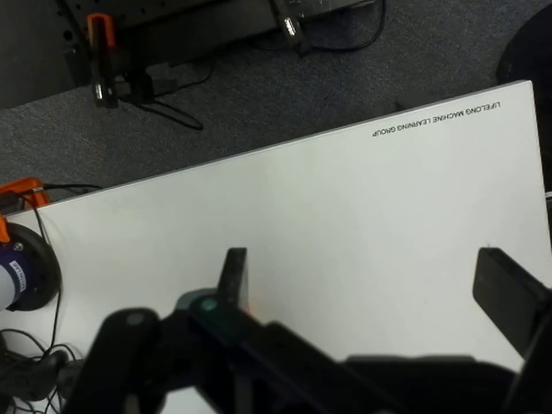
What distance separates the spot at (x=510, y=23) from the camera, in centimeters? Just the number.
119.5
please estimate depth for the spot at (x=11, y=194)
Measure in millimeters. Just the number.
674
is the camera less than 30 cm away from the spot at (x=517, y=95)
no
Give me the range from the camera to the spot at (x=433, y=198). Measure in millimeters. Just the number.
578
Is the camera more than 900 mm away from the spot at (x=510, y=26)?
yes
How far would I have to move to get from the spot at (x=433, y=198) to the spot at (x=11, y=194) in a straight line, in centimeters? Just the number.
64.4
